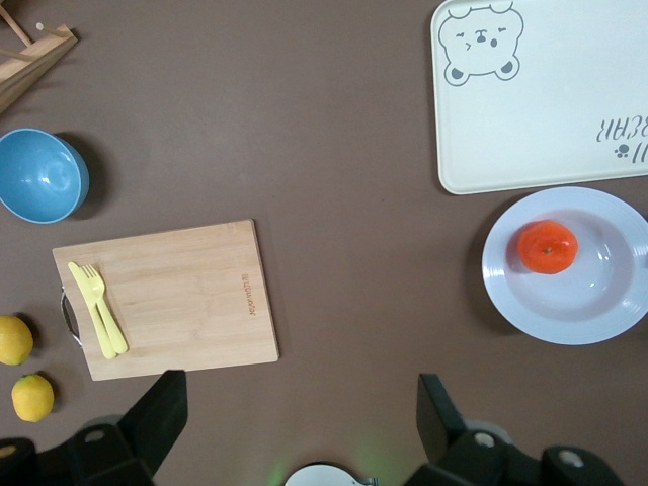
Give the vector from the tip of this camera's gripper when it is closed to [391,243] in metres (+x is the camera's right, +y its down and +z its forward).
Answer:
(0.110, -0.068, 0.449)

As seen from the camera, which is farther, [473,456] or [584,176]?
[584,176]

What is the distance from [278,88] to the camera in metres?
0.570

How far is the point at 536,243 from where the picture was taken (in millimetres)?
572

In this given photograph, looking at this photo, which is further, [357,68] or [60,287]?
[60,287]

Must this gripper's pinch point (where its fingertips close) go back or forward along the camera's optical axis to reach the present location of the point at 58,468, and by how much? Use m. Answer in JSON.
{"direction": "back", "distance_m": 0.066}

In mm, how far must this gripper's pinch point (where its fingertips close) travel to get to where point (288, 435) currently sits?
603

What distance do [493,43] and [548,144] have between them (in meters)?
0.165

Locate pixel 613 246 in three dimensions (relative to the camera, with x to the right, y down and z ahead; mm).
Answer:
(438, -1, 595)

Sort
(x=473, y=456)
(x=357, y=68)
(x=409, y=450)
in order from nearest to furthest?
(x=473, y=456), (x=357, y=68), (x=409, y=450)

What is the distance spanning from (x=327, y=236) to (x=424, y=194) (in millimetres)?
161

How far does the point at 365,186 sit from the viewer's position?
59.6 cm

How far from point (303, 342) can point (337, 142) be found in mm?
329

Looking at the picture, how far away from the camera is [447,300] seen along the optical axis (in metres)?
0.631

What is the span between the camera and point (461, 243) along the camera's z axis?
611 millimetres

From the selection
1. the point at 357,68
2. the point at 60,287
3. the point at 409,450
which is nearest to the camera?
the point at 357,68

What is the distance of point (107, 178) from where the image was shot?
0.609 metres

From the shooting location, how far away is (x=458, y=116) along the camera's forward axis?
566mm

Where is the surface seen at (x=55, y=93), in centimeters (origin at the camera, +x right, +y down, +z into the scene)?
(-40.9, -23.1, 58.5)

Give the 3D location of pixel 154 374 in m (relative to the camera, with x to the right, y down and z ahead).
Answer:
(-0.296, 0.217, 0.669)

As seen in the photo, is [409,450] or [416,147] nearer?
[416,147]

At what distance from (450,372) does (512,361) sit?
0.105 m

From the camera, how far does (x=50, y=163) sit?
593 mm

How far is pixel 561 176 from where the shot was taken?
0.581 metres

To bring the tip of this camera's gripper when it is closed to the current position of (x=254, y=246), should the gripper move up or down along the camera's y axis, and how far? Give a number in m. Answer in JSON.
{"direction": "up", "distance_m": 0.063}

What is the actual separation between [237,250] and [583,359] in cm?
59.6

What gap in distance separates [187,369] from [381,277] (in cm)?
36.1
